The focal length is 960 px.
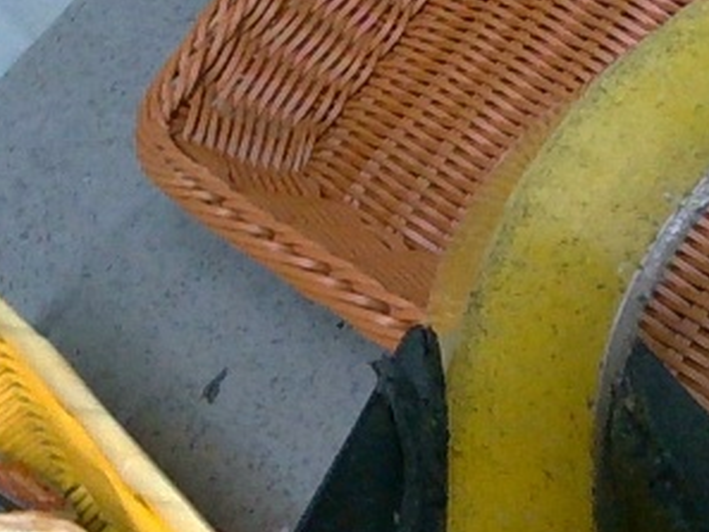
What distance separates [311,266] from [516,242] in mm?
186

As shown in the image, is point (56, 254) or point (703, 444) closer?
point (703, 444)

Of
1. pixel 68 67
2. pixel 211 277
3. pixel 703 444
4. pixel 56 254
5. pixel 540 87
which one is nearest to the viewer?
pixel 703 444

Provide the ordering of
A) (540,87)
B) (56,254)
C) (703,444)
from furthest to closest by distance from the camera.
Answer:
(56,254), (540,87), (703,444)

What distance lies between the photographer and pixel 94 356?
1.217 ft

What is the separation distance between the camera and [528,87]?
333 mm

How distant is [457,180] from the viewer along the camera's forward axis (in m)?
0.33

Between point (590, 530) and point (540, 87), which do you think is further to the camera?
point (540, 87)

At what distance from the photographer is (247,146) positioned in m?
0.34

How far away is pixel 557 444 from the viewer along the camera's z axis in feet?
0.29

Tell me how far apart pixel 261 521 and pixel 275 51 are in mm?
162

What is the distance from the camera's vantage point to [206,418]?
341mm

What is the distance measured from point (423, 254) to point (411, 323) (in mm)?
67

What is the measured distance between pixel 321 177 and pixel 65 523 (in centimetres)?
14.4

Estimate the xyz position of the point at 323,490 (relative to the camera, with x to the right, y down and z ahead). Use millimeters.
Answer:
(-2, 18, 77)

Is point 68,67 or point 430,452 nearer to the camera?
point 430,452

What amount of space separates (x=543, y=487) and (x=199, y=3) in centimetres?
38.3

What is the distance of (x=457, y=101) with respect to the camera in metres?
0.34

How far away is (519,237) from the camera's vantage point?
89mm

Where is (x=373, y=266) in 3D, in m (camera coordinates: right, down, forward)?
(0.006, 0.000, 0.295)

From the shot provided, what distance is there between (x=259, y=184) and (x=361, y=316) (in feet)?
0.28

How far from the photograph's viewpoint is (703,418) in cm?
8.4

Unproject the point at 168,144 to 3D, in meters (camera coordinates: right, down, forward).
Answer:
(-0.060, -0.040, 0.311)
